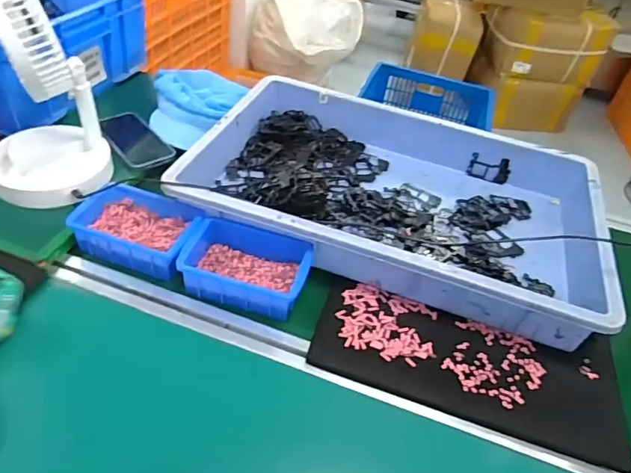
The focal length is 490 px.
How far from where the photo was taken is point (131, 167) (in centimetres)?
72.8

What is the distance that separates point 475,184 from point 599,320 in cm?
34.9

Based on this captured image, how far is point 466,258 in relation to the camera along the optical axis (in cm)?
68.0

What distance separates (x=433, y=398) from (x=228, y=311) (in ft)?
0.840

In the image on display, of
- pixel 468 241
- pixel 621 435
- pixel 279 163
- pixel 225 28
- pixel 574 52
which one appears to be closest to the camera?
pixel 621 435

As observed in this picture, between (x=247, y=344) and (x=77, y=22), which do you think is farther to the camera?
(x=77, y=22)

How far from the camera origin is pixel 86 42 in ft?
2.557

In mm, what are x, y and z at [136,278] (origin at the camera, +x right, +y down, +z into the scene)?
(-225, 53, 604)

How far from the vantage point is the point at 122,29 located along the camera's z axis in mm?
863

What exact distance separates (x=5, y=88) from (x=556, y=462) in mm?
849

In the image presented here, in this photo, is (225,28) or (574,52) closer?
(225,28)

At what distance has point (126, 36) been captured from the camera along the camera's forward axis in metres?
0.883

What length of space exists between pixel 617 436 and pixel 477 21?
2.435 meters

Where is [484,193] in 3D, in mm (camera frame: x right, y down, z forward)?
(277, -71, 817)

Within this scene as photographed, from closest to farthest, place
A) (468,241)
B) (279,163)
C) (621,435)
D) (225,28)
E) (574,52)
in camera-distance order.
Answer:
1. (621,435)
2. (468,241)
3. (279,163)
4. (225,28)
5. (574,52)

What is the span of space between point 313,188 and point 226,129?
17.1cm

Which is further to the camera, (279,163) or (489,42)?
(489,42)

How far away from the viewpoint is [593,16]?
2152 millimetres

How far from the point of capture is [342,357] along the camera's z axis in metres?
0.548

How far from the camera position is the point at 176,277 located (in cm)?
59.8

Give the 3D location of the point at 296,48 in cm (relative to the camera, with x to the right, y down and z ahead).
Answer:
(-6.2, -60.5, 157.5)

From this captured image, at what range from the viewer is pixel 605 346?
0.610 m

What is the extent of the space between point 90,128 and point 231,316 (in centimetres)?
34.7
